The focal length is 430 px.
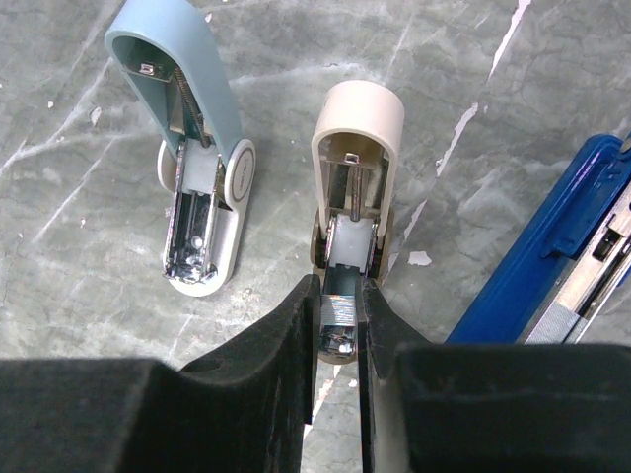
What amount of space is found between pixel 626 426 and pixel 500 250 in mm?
145

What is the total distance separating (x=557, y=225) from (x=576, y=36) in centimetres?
7.1

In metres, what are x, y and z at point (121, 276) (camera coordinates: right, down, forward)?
(-0.082, 0.017, 0.191)

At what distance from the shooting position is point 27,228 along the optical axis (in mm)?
196

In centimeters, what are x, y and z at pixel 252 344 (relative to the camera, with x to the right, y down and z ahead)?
(-1.3, 2.2, 8.9)

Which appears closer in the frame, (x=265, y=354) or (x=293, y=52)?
(x=265, y=354)

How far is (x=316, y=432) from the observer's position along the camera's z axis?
0.186 metres

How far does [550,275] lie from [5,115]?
0.748 ft

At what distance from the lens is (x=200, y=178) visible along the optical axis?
159 millimetres

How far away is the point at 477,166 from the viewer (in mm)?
161

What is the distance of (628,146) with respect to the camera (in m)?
0.130

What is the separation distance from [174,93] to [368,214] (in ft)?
0.231

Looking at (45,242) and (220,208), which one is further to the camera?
(45,242)

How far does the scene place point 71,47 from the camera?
182 mm

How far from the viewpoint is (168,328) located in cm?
19.1

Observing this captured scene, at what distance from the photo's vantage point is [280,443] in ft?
0.234

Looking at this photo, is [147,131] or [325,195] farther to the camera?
[147,131]

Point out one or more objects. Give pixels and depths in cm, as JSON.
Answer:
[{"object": "staples", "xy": [338, 309], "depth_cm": 15.8}, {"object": "beige stapler", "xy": [357, 148], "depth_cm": 11.0}, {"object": "open light blue stapler", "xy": [188, 167], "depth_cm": 15.9}, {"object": "open dark blue stapler", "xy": [610, 217], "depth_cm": 13.0}]
